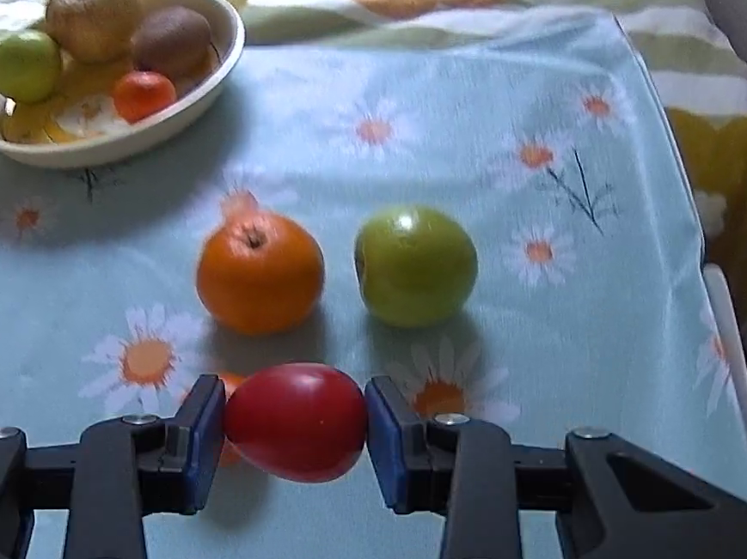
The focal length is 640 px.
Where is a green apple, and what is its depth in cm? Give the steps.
Pixel: (414, 265)
Endpoints: (409, 205), (424, 327)
Size in pixels = sqrt((424 - 409)^2 + (327 - 205)^2) = 123 px
Physical size: about 5.3 cm
Depth = focal length * physical size / size in pixels = 640 * 5.3 / 123 = 27.6 cm
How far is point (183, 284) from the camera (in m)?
0.32
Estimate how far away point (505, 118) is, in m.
0.38
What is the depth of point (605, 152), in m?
0.35
